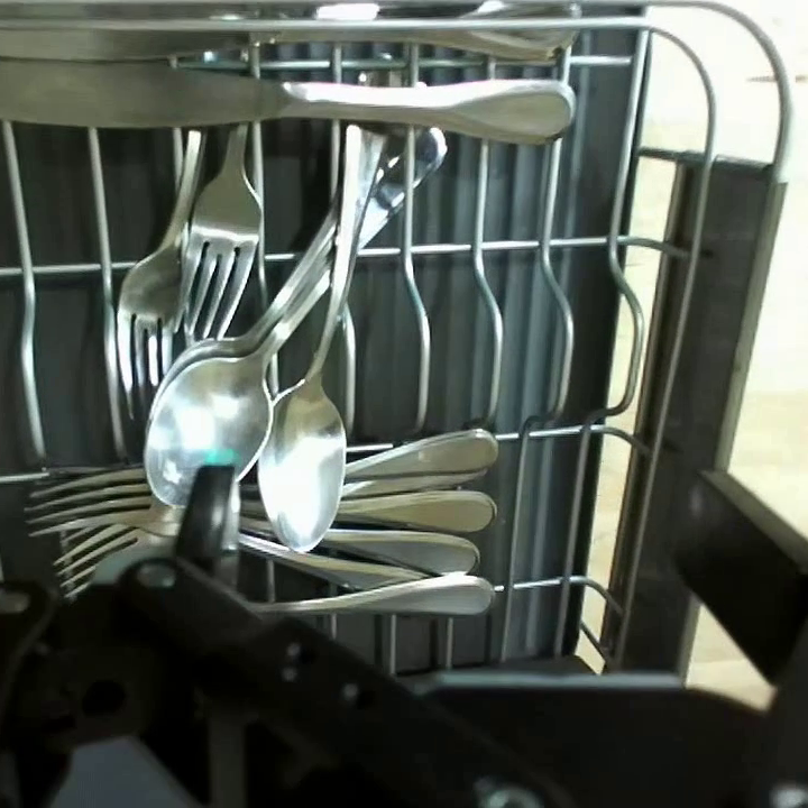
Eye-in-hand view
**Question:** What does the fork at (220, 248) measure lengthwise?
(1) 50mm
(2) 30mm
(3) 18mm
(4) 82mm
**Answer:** (4)

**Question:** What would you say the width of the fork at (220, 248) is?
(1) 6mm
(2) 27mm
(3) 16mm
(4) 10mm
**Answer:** (2)

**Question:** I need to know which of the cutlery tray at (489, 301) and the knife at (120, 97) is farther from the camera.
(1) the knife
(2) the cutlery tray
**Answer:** (2)

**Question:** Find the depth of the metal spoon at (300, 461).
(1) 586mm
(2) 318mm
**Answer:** (2)

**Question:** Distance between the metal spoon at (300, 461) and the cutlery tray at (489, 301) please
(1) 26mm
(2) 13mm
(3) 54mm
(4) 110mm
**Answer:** (4)

